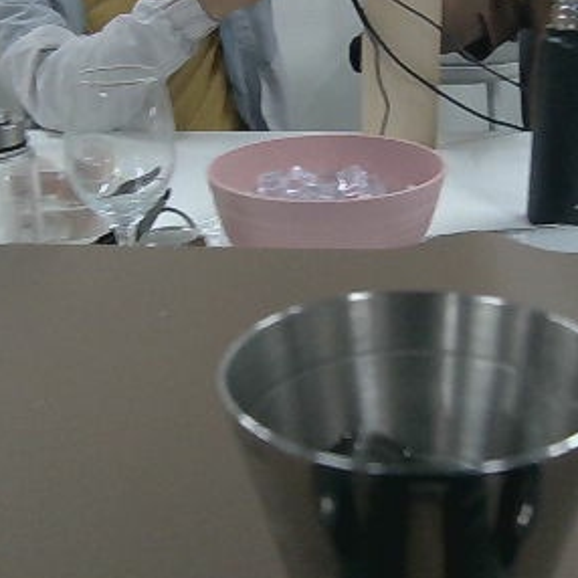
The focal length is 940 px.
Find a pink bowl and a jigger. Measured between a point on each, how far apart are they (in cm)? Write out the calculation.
Pink bowl: at (387, 221), depth ≈ 69.6 cm
Jigger: at (423, 544), depth ≈ 17.3 cm
Difference in the image plane ≈ 4.1 cm
Depth difference = 69.6 - 17.3 = 52.3 cm
Straight-line distance = sqrt(difference in the image plane^2 + depth difference^2) = sqrt(4.1^2 + 52.3^2) = 52.5 cm
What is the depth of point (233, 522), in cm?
33.0
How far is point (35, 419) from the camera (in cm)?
39.5
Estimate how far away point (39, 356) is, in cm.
44.8
